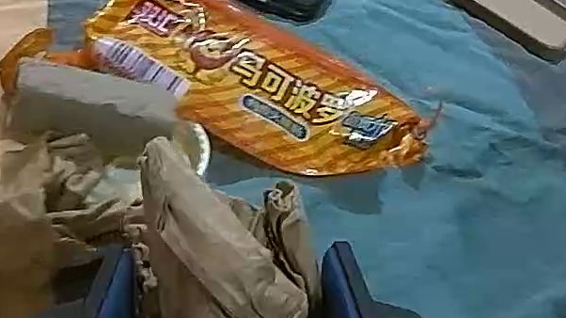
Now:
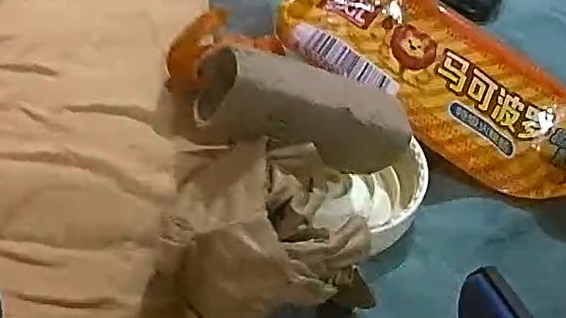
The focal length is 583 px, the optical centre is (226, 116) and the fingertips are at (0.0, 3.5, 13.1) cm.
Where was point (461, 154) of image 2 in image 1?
[249, 139]
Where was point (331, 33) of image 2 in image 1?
[130, 43]
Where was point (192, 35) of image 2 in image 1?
[15, 53]
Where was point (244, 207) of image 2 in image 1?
[26, 186]
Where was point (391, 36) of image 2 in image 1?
[190, 41]
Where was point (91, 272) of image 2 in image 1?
out of view
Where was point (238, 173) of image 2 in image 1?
[26, 161]
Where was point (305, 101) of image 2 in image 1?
[75, 100]
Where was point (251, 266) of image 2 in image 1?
[25, 231]
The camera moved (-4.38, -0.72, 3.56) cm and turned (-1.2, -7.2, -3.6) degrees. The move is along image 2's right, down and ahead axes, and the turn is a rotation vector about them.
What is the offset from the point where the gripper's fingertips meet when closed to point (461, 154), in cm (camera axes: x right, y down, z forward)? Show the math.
Match in image 1: (249, 139)
Lens distortion: too large to triangulate
Estimated depth ≈ 18.9 cm
Right of the camera ≈ 8.1 cm
Down from the camera ≈ 1.3 cm
Offset = (right, down, depth) − fingertips = (8.1, 1.3, 18.9) − (0.0, 3.5, 13.1) = (8.1, -2.2, 5.8) cm
If I closed now, would that point be between the fingertips? no
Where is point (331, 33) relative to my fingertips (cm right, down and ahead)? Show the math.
Match in image 1: (130, 43)
Lens distortion: small
With the camera's turn undone = (130, 43) rotated by (1.2, 7.2, 3.6) degrees = (209, 28)
Parallax in x = 209 − 331 = -122 px
Pixels from centre = 209 − 226 = -17 px
Depth = (focal length × move right − pixels from centre × move ahead) / parallax = (583 × (-4.38) − (-17) × 3.56) / (-122) = (-2553.54 − (-60.52)) / (-122) = -2493.02 / (-122) = 20.4 cm
Right of the camera = (x − centre x) × depth / focal length = (331 − 226) × 20.4 / 583 = 3.7 cm
Down from the camera = (y − centre y) × depth / focal length = (33 − 116) × 20.4 / 583 = -2.9 cm
Offset = (right, down, depth) − fingertips = (3.7, -2.9, 20.4) − (0.0, 3.5, 13.1) = (3.7, -6.4, 7.3) cm
If I closed now, would that point be between the fingertips? no
